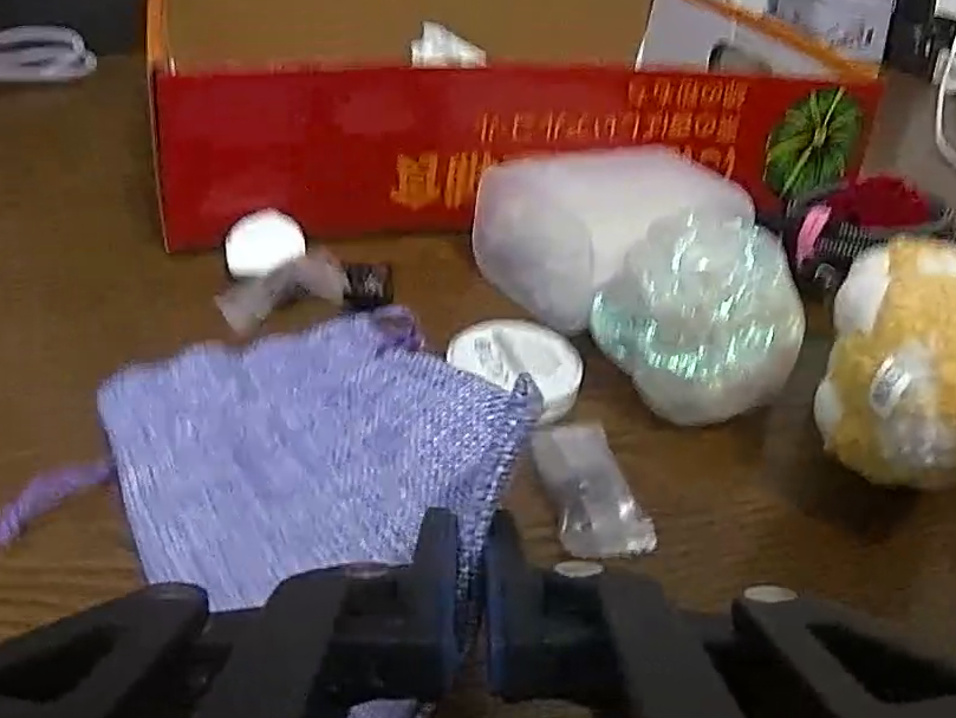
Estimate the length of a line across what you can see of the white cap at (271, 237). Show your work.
True size ~ 2.9 cm
Opposite edges: (225, 261), (298, 224)
Apparent size = sqrt((298 - 225)**2 + (261 - 224)**2) = 82 px
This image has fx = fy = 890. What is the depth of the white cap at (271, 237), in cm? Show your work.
Distance from the camera = focal length * true size / apparent size = 890 * 2.9 / 82 = 31.5 cm
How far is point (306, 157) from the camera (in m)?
0.315
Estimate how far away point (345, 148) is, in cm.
31.7
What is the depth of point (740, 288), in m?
0.246
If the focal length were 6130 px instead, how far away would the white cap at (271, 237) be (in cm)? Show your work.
Distance from the camera = focal length * true size / apparent size = 6130 * 2.9 / 82 = 216.8 cm
